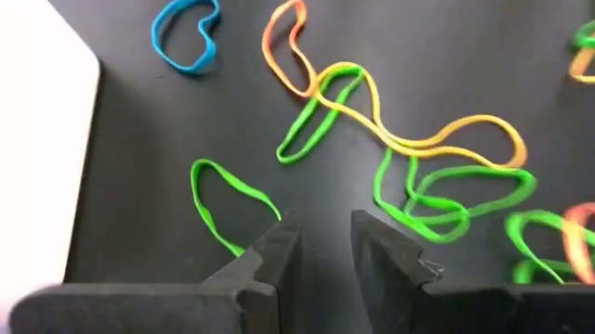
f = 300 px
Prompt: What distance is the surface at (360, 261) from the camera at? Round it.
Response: 4 inches

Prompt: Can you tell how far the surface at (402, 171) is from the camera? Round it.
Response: 7 inches

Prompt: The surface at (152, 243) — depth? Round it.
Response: 7 inches

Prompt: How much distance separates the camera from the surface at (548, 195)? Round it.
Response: 7 inches

